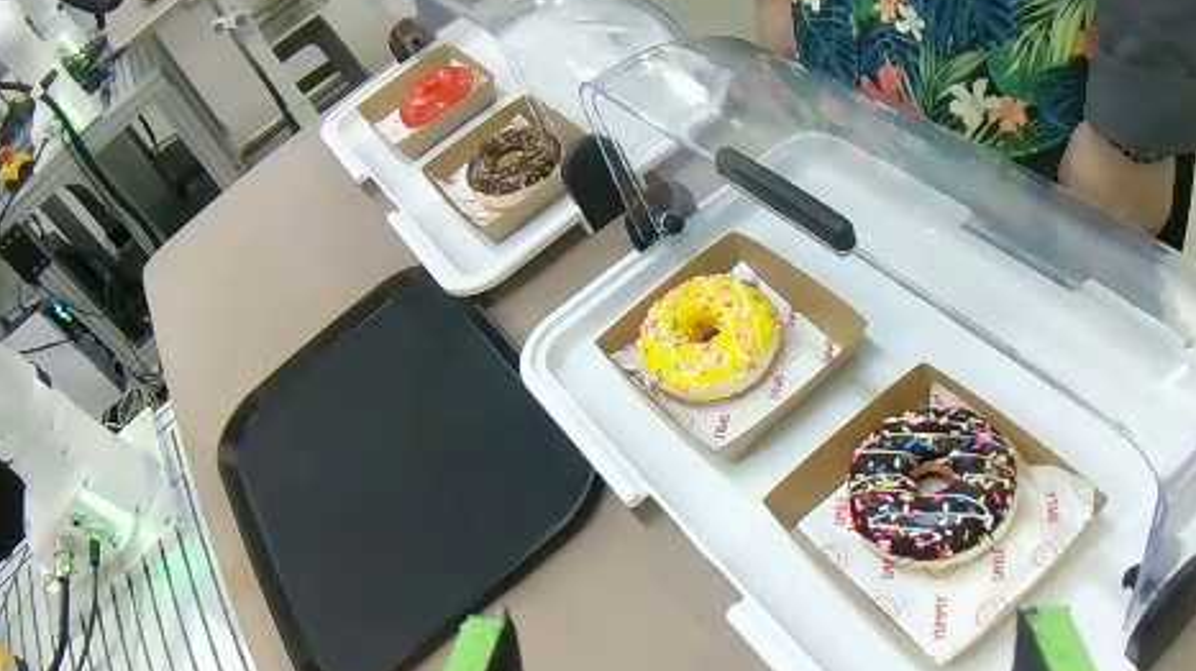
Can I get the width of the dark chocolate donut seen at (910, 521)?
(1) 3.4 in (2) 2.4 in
(1)
